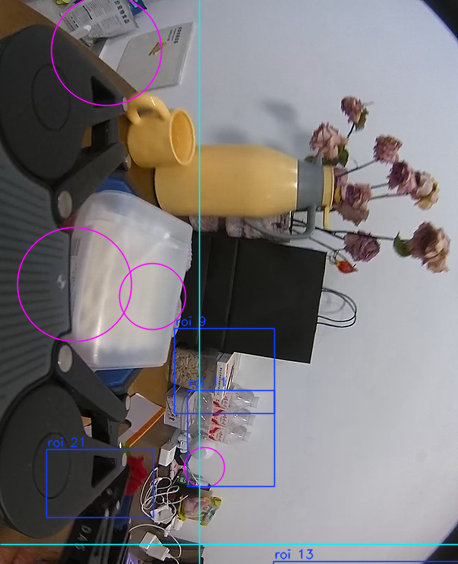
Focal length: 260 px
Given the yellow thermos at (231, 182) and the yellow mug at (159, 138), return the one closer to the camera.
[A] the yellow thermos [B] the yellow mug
B
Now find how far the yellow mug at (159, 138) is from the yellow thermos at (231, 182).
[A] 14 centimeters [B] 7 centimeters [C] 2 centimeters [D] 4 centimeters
A
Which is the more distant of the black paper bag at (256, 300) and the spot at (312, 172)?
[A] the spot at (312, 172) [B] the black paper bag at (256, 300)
B
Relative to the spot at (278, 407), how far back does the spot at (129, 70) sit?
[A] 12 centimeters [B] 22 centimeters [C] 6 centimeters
A
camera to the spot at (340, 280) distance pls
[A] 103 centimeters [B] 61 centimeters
B
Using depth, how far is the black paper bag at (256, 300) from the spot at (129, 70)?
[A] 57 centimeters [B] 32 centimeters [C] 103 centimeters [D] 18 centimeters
C
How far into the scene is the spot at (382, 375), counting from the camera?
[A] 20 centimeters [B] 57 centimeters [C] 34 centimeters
B
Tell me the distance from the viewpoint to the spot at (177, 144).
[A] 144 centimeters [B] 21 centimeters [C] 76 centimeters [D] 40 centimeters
D
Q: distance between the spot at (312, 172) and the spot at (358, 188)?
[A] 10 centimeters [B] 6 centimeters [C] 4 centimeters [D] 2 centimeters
A
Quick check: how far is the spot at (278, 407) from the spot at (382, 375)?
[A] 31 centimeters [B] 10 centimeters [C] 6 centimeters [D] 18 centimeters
A
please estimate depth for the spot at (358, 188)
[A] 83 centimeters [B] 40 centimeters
B
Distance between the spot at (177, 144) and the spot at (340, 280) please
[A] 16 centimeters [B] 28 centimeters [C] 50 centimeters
C
